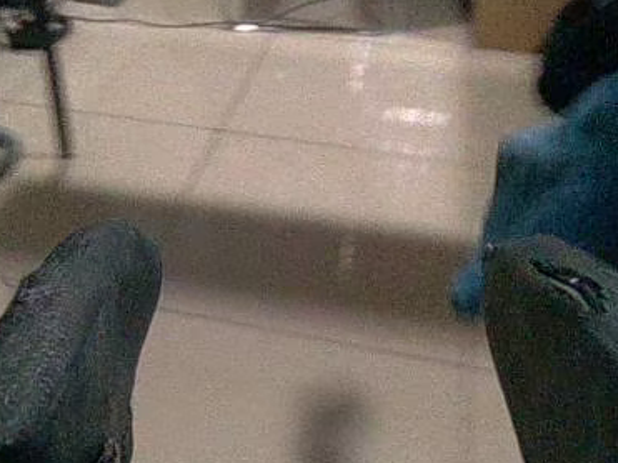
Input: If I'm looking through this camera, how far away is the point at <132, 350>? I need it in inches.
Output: 3.4 in.
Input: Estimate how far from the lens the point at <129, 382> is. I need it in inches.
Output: 3.3 in.
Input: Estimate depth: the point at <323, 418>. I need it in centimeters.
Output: 94.6 cm.
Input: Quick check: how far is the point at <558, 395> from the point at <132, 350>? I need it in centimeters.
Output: 5.1 cm.
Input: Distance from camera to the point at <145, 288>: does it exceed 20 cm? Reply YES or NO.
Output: NO.
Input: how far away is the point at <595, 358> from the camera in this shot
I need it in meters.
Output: 0.072 m.
